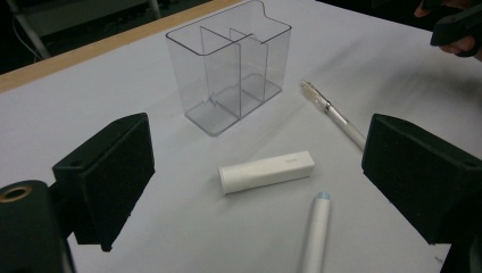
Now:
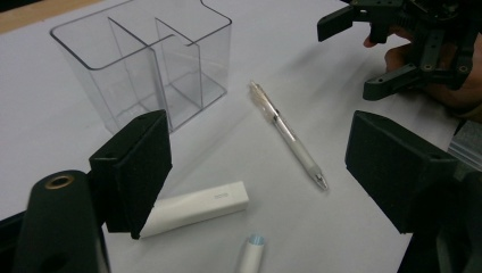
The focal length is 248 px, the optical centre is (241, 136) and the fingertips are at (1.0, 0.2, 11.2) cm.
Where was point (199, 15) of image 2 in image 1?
[263, 25]
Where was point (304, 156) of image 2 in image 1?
[357, 136]
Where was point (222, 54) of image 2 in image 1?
[281, 57]
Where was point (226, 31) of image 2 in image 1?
[287, 35]
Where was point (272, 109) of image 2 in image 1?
[324, 101]
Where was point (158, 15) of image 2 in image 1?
[232, 25]
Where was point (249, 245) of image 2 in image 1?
[318, 199]
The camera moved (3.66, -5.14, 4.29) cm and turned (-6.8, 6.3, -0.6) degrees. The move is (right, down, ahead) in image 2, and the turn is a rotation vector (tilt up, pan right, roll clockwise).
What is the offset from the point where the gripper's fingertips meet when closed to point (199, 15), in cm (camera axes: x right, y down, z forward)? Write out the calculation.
Same point in image 1: (263, 25)
Lens distortion: small
With the camera's turn undone = (263, 25) rotated by (6.8, -6.3, 0.6) degrees = (238, -12)
Disparity in x = 238 - 199 = 39 px
Pixels from centre = 238 - 241 = -3 px
Depth = (focal length · move right - pixels from centre · move ahead) / disparity = (248 · 3.66 - (-3) · 4.29) / 39 = (907.68 - (-12.87)) / 39 = 920.55 / 39 = 23.6 cm
Right of the camera ≈ -4.0 cm
Down from the camera ≈ -11.7 cm
Offset = (right, down, depth) - fingertips = (-4.0, -11.7, 23.6) - (1.0, 0.2, 11.2) = (-5.0, -11.9, 12.4) cm
Would the fingertips close on that exact spot? no
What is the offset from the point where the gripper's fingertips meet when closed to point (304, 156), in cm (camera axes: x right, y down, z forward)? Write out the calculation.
Same point in image 1: (357, 136)
Lens distortion: small
With the camera's turn undone = (357, 136) rotated by (6.8, -6.3, 0.6) degrees = (326, 108)
Disparity in y = 108 - 156 = -48 px
Pixels from centre = 108 - 136 = -28 px
Depth = (focal length · move down - pixels from centre · move ahead) / disparity = (248 · (-5.14) - (-28) · 4.29) / (-48) = (-1274.72 - (-120.12)) / (-48) = -1154.6 / (-48) = 24.1 cm
Right of the camera = (x - centre x) · depth / focal length = (304 - 241) · 24.1 / 248 = 6.1 cm
Down from the camera = (y - centre y) · depth / focal length = (156 - 136) · 24.1 / 248 = 1.9 cm
Offset = (right, down, depth) - fingertips = (6.1, 1.9, 24.1) - (1.0, 0.2, 11.2) = (5.1, 1.7, 12.9) cm
Would the fingertips close on that exact spot? no
